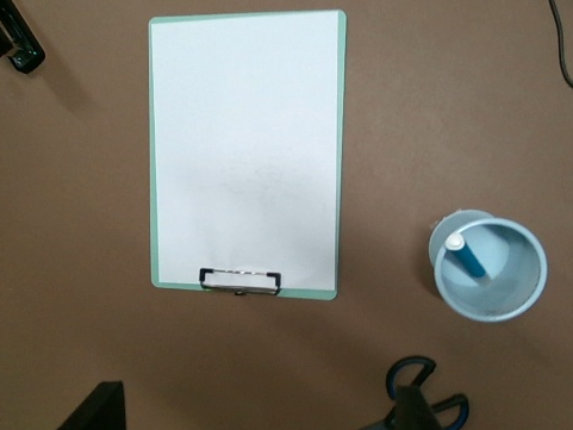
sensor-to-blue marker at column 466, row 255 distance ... 39.1 cm
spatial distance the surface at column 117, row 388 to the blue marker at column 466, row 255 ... 32.3 cm
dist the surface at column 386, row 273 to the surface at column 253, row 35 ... 29.6 cm
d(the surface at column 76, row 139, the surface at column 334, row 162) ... 31.3 cm
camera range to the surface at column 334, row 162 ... 49.7 cm
